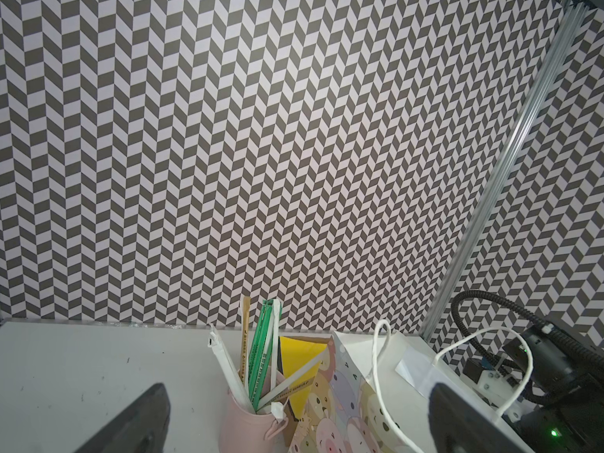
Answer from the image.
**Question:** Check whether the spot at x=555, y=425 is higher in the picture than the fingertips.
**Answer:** no

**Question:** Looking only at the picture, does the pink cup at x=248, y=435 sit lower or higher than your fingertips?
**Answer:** lower

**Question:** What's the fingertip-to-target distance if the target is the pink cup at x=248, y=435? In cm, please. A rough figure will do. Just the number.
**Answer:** 36

